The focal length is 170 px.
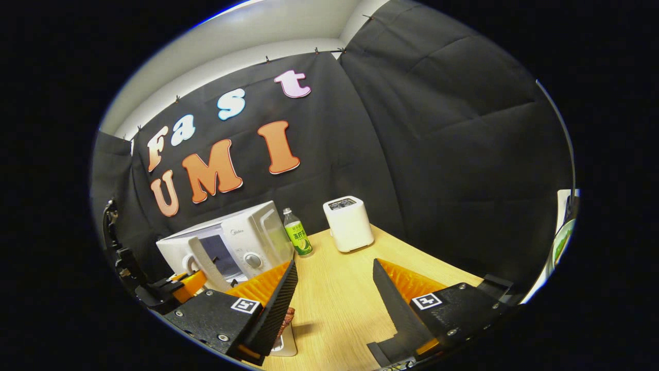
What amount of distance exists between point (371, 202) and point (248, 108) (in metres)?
0.922

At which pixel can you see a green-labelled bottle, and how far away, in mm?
(299, 234), 552 mm

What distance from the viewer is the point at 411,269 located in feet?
1.025

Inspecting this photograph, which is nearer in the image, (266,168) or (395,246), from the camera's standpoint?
(395,246)

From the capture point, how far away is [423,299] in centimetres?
6.1

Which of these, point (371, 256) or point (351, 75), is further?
point (351, 75)

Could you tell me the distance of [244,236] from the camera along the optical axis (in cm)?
32.6

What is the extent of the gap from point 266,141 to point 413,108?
29.28 inches

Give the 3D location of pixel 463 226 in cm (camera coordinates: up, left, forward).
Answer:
(-18.4, -58.1, 52.9)

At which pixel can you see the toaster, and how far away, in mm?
(349, 222), 481 mm

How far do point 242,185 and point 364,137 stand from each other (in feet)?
2.349

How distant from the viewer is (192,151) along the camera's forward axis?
0.678m

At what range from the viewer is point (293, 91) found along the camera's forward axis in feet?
2.566

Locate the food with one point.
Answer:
[288,318]

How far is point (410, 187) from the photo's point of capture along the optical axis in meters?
0.771

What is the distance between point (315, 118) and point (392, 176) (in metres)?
0.562

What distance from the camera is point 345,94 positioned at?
831 mm

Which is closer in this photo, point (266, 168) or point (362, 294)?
point (362, 294)

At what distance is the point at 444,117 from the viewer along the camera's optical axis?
18.89 inches

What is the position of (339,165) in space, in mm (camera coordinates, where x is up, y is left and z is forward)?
(143, -42, 840)
